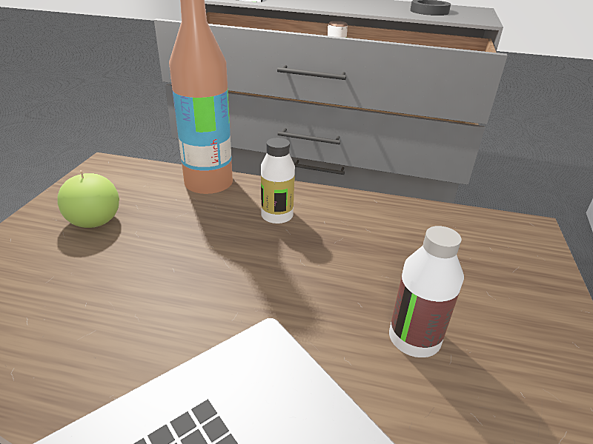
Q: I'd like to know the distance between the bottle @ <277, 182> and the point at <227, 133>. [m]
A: 0.128 metres
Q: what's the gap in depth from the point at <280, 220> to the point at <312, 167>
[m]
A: 0.712 metres
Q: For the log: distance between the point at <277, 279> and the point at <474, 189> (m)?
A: 1.796 metres
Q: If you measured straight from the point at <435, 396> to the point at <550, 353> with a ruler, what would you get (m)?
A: 0.141 metres
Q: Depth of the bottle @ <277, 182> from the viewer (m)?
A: 0.582 metres
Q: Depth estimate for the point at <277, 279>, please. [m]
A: 0.526 metres
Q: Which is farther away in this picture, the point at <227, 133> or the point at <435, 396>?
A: The point at <227, 133>
